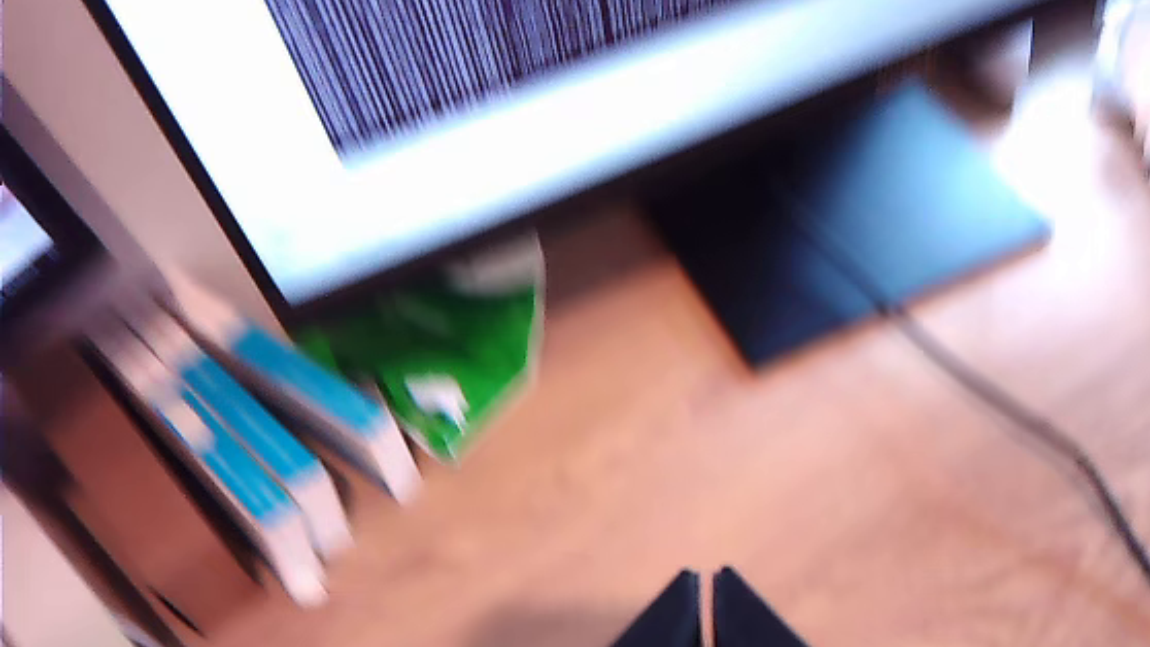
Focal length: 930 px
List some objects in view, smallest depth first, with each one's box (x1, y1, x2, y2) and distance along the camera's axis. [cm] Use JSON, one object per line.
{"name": "computer monitor", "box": [0, 124, 107, 369], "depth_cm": 35.1}
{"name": "green plastic bag", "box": [299, 274, 542, 459], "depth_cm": 47.4}

